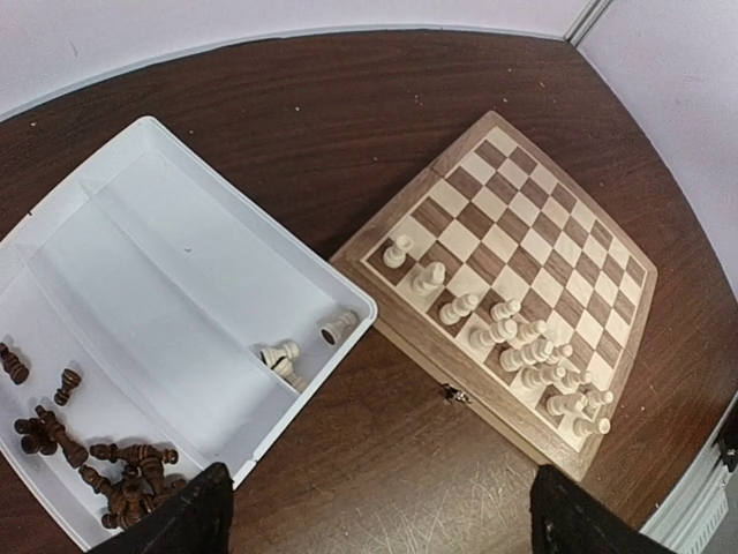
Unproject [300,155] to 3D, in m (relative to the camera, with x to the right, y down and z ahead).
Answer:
(-0.075, -0.127, 0.350)

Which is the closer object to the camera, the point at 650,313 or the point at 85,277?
the point at 85,277

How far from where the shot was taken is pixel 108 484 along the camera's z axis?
0.195 metres

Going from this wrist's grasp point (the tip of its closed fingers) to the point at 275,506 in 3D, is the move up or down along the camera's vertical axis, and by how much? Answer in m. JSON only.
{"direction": "down", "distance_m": 0.103}

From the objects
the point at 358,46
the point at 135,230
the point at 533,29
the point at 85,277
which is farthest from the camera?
the point at 533,29

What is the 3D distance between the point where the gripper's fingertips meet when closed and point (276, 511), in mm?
198

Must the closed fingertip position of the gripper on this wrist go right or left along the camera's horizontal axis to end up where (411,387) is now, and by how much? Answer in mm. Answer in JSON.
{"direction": "right", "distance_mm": 24}

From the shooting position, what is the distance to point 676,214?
503mm

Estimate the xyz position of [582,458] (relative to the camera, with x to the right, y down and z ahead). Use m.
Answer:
(0.180, 0.150, 0.289)

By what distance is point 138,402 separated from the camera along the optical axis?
238 millimetres

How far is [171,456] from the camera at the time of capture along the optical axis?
8.81 inches

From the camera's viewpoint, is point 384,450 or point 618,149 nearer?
point 384,450

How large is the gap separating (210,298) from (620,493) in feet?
1.421

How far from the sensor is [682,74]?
48.9 centimetres

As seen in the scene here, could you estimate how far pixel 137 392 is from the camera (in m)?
0.240

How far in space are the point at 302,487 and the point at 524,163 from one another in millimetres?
379

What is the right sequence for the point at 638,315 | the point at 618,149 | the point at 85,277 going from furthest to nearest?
the point at 618,149
the point at 638,315
the point at 85,277

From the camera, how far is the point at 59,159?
0.932 ft

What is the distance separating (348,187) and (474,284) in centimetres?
14.4

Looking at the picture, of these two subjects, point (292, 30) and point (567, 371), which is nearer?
point (567, 371)

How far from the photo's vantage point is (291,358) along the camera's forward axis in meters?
0.274

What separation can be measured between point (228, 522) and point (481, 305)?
26.3 centimetres

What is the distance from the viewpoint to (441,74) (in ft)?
1.475

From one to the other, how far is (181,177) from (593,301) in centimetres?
40.8

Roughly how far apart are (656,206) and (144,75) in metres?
0.723

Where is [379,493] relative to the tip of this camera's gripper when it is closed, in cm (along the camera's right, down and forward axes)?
(-0.1, 10.0, 17.1)

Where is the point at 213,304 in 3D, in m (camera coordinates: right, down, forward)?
(-0.127, 0.012, 0.279)
